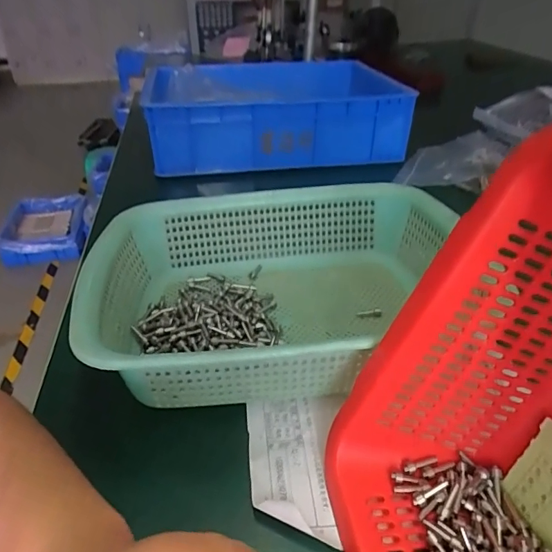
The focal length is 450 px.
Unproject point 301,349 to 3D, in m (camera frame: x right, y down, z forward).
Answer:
(0.015, 0.043, 0.266)

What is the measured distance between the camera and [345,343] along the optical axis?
10.57 inches

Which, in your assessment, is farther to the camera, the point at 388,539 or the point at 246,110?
the point at 246,110

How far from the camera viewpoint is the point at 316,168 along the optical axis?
67.1 centimetres

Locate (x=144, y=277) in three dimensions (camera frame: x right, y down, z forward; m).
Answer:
(-0.123, 0.002, 0.423)

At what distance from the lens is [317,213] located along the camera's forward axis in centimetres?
44.5

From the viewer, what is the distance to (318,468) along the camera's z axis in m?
0.290

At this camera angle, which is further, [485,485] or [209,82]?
[209,82]

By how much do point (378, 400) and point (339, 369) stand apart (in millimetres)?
44

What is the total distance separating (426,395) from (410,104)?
0.500 meters

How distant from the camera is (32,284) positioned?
155.9cm

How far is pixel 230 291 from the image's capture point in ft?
1.389

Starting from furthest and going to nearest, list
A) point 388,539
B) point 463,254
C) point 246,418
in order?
point 246,418 > point 388,539 > point 463,254

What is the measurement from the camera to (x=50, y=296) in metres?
1.506

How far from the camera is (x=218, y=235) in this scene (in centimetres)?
44.2

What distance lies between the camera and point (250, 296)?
0.418 meters

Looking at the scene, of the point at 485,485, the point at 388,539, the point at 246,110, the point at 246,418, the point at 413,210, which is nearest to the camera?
the point at 388,539

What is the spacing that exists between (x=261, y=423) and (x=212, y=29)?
84.40 inches

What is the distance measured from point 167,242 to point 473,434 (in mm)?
303

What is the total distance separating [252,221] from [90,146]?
1816mm

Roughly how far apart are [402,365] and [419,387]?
0.060 ft

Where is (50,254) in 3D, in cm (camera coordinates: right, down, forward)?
(-77.7, -7.5, 156.3)

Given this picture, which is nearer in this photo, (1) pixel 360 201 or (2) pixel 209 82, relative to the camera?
(1) pixel 360 201
